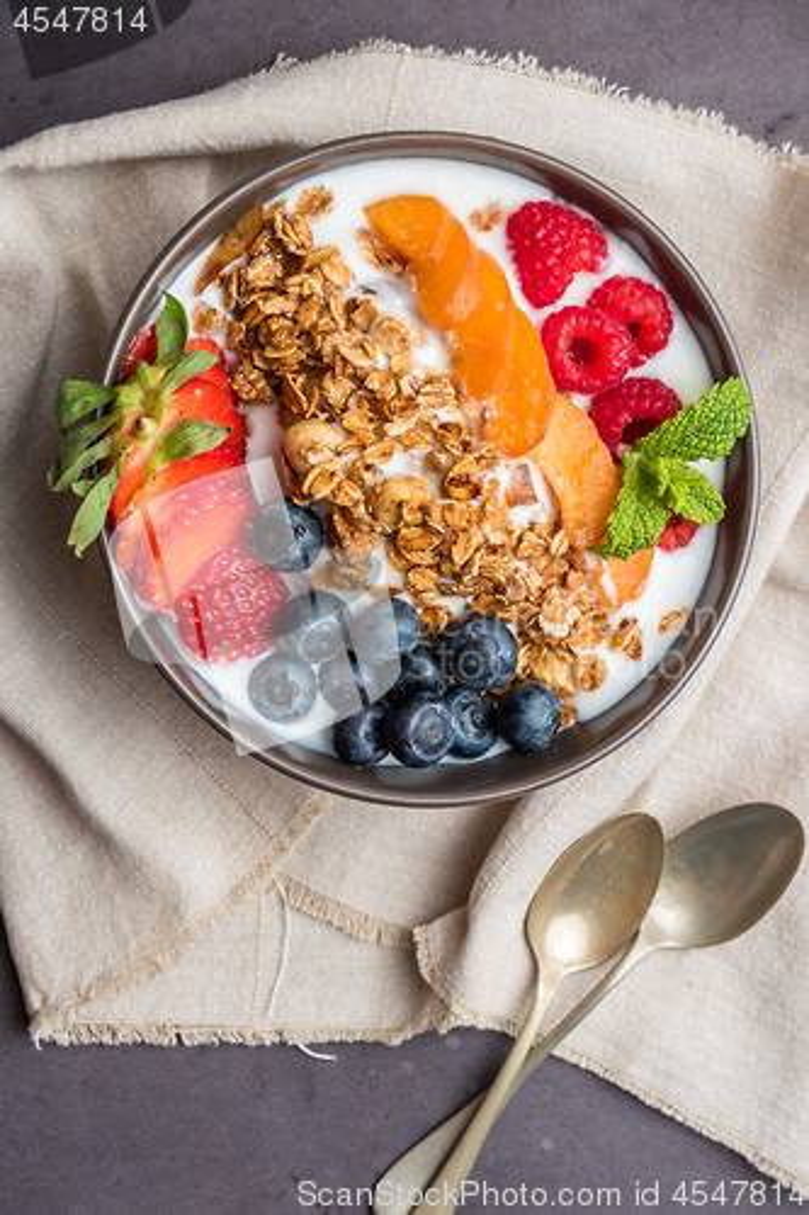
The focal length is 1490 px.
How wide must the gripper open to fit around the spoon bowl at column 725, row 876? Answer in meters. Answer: 0.030 meters
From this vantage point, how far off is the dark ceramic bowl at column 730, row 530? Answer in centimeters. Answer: 35.2 centimeters
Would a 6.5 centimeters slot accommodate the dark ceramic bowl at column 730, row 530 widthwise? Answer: No
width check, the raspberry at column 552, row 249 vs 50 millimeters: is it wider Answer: No
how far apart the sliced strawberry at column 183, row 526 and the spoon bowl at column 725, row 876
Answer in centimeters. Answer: 16.9 centimeters
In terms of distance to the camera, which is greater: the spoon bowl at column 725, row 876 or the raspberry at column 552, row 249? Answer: The spoon bowl
